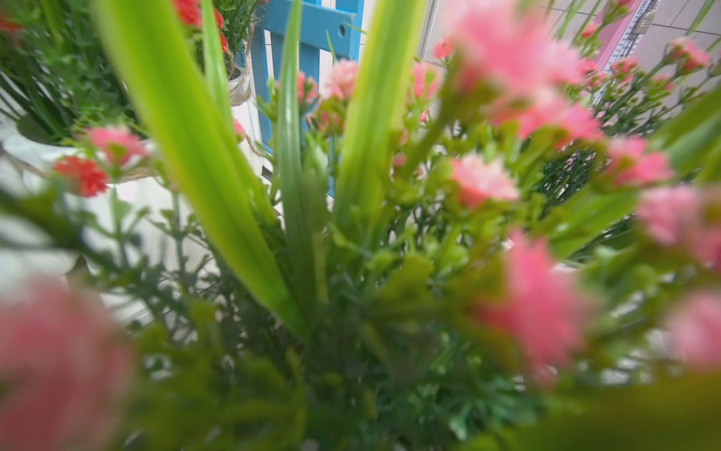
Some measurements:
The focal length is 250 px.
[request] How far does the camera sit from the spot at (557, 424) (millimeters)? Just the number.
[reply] 54
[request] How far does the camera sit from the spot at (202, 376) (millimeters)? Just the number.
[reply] 68
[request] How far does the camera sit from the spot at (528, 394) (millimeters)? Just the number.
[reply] 62
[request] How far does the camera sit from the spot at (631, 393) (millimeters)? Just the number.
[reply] 47
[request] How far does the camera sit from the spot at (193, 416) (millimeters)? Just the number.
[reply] 61
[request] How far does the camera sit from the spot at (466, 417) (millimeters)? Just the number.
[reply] 73
